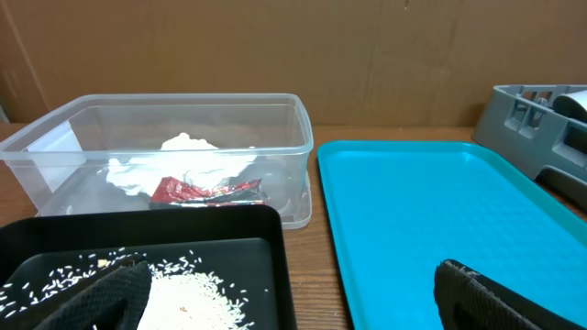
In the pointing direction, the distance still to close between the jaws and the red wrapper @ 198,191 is 21 cm.
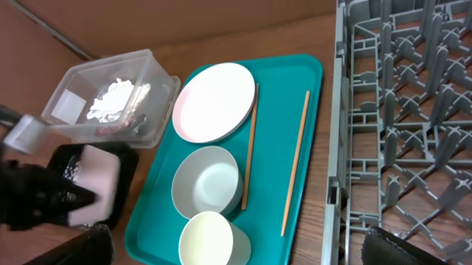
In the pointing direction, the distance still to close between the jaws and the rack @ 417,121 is 26 cm.
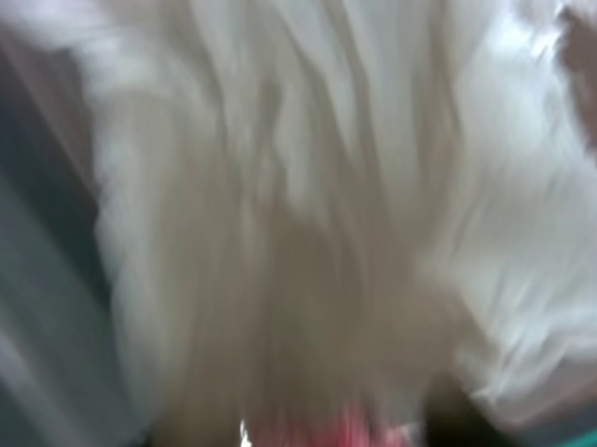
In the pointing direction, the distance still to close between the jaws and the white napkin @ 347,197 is 12 cm.
